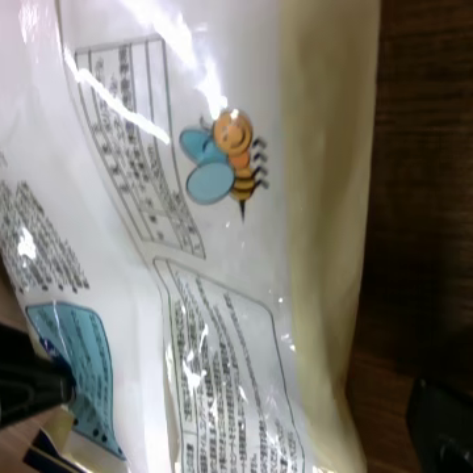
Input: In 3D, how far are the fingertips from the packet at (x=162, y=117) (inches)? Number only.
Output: 2.3
